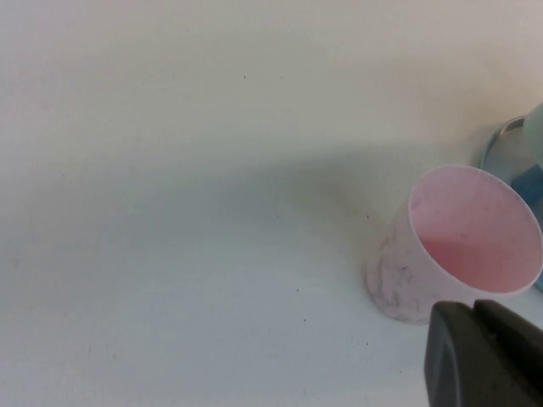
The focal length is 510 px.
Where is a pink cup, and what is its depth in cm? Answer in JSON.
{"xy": [462, 242], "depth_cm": 32.9}
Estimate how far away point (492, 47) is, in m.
0.552
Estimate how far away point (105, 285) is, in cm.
31.6
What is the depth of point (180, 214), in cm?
35.3
